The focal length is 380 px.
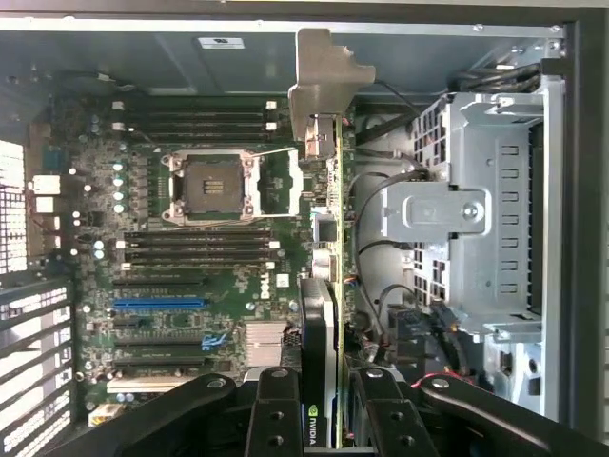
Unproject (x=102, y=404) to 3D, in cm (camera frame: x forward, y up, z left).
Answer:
(37.7, -17.4, 20.5)

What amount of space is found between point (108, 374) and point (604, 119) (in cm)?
46.1

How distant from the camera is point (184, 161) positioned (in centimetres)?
37.2

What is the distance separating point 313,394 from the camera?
129mm

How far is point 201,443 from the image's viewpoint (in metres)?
0.09

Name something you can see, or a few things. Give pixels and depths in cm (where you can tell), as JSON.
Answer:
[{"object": "perforated grey steel drive cage", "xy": [466, 208], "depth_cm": 30.5}, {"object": "motherboard", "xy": [219, 286], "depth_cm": 38.0}, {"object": "square metal-framed CPU socket", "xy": [211, 187], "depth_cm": 37.5}, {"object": "gpu", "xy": [326, 237]}]

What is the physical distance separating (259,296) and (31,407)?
0.21 m

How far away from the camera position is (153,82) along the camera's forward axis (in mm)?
347

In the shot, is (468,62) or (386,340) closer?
(468,62)

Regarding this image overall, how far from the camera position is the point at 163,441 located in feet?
0.27

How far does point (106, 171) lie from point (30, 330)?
15.9cm

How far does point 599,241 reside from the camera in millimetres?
240

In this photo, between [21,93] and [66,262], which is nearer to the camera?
[21,93]

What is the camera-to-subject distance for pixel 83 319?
377mm

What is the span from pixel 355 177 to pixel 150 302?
0.777ft

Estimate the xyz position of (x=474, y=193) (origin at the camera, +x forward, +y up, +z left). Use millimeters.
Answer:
(304, 32, -139)

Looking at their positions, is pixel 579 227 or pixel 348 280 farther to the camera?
pixel 348 280

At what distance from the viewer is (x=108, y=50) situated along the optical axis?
278 mm
